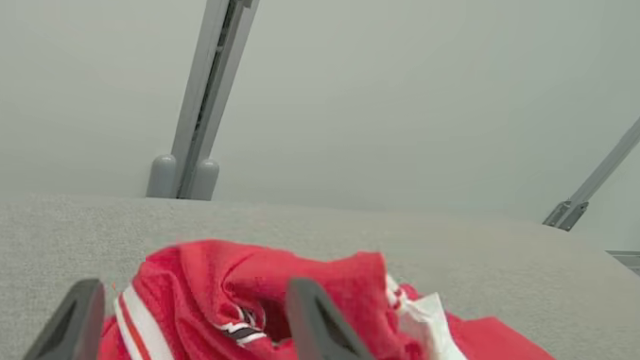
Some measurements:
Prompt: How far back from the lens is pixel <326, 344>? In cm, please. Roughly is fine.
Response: 8cm

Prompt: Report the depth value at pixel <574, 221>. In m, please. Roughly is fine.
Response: 1.32m

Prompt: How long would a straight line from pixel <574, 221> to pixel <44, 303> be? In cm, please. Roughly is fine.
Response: 133cm

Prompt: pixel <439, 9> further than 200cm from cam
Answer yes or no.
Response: no

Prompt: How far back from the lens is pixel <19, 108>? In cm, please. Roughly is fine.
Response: 56cm

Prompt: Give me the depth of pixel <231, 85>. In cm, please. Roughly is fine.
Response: 69cm

